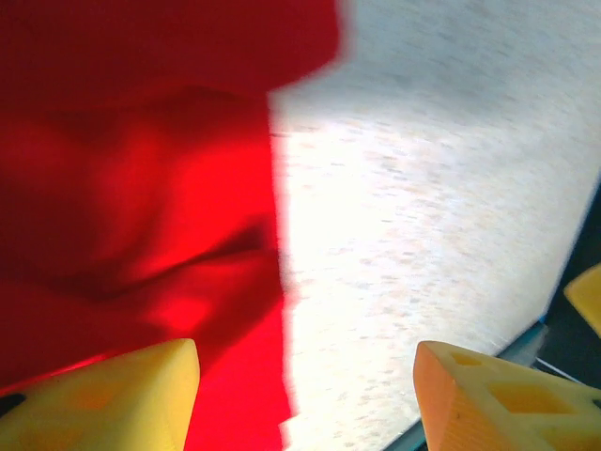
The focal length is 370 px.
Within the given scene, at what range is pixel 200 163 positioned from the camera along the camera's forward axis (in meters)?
0.11

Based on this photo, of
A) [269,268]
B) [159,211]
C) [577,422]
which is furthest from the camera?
[269,268]

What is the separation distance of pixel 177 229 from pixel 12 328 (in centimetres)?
4.9

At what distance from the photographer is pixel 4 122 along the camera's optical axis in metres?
0.08

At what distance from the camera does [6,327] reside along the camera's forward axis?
93 millimetres

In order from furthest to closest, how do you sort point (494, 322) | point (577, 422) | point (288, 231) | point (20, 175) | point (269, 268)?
point (494, 322) > point (288, 231) > point (269, 268) > point (20, 175) > point (577, 422)

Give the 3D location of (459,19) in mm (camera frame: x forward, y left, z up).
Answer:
(168, -74, 96)

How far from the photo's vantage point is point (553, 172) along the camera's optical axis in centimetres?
32.1

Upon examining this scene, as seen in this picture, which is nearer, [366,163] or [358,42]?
[358,42]

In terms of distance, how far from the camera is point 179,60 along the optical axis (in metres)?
0.10

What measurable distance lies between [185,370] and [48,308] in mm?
44

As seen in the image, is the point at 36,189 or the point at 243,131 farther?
the point at 243,131

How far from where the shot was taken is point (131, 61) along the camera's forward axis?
9.0 cm

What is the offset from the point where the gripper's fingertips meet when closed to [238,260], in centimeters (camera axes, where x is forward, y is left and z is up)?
(3.4, 2.3, 2.2)

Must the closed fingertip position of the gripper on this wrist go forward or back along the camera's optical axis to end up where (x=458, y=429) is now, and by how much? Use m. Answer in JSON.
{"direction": "back", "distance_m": 0.024}

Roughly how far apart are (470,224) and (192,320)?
20.5cm

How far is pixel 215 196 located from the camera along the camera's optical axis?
0.12 m

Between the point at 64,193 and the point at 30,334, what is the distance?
3.9 centimetres

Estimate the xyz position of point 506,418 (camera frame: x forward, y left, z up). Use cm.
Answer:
(5.8, -3.3, -3.1)

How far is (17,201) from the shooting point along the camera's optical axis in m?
0.09

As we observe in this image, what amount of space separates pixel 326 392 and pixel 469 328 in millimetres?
178

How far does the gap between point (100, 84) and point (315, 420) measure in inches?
8.25

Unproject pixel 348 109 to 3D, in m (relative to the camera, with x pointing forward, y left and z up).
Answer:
(0.146, -0.019, 0.046)

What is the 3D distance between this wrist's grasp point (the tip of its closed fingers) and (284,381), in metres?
0.09

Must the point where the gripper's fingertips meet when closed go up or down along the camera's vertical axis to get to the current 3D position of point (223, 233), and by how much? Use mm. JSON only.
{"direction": "up", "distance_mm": 31}

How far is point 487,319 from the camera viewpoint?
1.167ft

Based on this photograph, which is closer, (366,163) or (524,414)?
(524,414)
